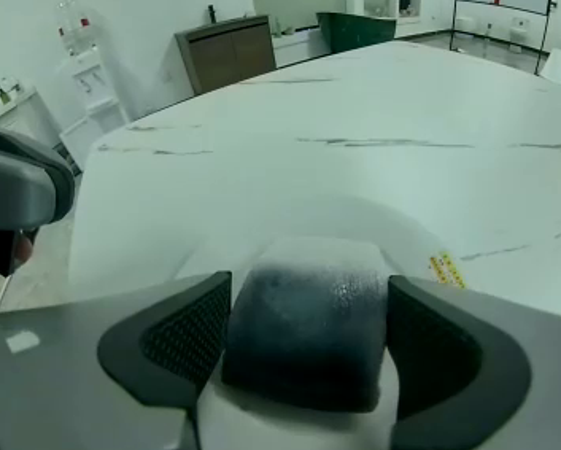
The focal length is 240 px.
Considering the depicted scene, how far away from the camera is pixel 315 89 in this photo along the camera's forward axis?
0.998 feet

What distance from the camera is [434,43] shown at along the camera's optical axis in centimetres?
286.5

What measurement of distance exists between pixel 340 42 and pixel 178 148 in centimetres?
292.1

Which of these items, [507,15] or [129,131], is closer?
[129,131]

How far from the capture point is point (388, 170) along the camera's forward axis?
0.18m

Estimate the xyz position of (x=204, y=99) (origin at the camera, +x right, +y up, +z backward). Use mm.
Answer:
(-125, 189, -336)

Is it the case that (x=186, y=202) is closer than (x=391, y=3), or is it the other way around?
(x=186, y=202)

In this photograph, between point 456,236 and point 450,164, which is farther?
point 450,164

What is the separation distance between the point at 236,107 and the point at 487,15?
5769 mm

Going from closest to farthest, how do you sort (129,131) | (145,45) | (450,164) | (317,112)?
(450,164) → (317,112) → (129,131) → (145,45)

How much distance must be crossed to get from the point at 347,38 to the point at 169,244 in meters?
2.99

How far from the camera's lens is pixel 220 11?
5.917 feet

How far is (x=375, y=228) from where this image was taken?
15.5cm

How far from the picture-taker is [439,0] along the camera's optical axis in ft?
8.91

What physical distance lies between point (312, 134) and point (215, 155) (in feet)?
0.34

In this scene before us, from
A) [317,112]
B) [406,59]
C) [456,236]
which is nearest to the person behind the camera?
[456,236]

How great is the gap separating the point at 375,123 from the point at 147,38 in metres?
2.54

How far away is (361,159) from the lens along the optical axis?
197 millimetres

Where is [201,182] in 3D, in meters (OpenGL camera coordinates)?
(-0.072, 0.036, -0.212)

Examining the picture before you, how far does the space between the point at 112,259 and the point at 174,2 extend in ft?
8.57

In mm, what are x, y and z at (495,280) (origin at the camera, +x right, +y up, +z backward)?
(123, -41, -113)

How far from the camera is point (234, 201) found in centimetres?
19.3

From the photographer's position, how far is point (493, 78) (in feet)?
0.85
